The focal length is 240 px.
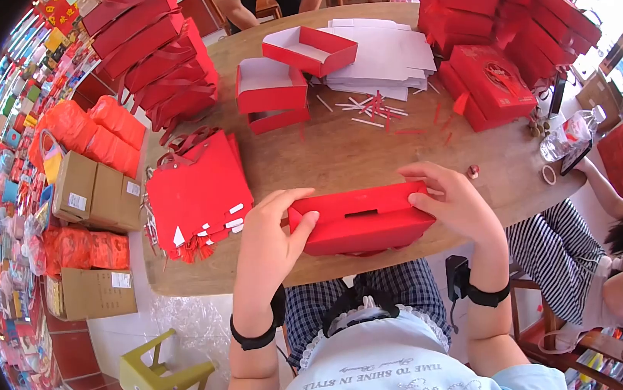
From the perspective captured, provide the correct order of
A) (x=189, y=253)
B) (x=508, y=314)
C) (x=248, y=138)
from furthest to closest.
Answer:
1. (x=248, y=138)
2. (x=189, y=253)
3. (x=508, y=314)

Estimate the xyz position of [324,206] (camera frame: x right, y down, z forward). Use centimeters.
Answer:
(1.5, 1.4, 28.3)

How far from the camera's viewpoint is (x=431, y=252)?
0.367 meters

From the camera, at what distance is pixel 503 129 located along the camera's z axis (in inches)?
16.20

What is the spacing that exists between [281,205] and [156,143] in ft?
1.763

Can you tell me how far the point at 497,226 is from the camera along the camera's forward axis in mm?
207

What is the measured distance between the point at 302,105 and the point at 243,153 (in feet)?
0.525

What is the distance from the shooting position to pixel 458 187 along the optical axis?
0.719ft

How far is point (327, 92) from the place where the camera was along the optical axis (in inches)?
19.66

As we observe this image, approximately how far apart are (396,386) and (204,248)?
1.353ft

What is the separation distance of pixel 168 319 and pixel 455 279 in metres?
1.481

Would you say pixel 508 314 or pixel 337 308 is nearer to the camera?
pixel 508 314

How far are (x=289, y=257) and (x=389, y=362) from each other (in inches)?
6.25

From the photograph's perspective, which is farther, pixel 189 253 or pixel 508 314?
pixel 189 253

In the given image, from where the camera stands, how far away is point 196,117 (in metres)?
0.522

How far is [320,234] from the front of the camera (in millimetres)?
283

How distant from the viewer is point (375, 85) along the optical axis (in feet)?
1.563

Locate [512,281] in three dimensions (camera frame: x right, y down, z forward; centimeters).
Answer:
(95.5, 39.9, 76.8)

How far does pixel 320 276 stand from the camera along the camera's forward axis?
1.283ft

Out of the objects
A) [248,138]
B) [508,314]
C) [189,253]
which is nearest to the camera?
[508,314]

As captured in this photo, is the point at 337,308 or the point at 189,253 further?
the point at 337,308

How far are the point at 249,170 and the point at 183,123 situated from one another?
25.5 centimetres

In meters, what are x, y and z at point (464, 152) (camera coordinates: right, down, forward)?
(0.318, -0.094, 0.417)
